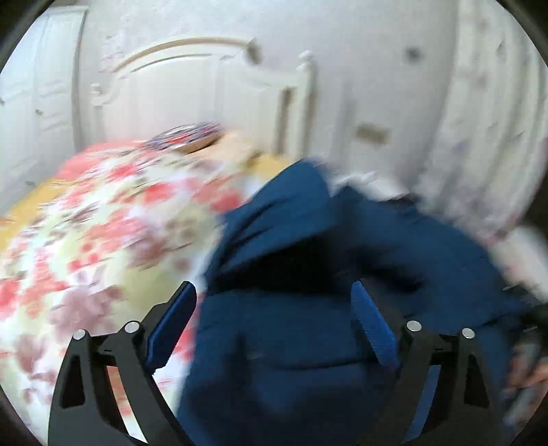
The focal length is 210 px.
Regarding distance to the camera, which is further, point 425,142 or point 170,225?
point 425,142

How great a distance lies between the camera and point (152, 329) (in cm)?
6.3

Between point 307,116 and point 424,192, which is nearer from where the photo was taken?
point 424,192

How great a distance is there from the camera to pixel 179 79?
863mm

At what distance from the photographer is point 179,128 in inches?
37.96

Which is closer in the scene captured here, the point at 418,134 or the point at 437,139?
the point at 437,139

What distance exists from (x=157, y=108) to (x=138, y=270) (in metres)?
1.214

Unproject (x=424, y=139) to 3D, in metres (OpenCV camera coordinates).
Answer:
(0.820, -0.476, 0.871)

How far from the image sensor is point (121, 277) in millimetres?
185

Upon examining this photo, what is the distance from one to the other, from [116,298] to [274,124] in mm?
1001

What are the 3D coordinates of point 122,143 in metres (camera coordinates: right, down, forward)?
(-1.054, -0.572, 1.090)

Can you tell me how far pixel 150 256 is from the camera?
223 mm

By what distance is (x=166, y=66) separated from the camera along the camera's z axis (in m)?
0.809

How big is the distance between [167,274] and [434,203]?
99.0 centimetres

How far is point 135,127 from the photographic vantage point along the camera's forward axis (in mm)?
1060

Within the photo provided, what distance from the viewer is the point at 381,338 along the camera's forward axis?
0.067 m

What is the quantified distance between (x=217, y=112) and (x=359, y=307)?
44.85 inches
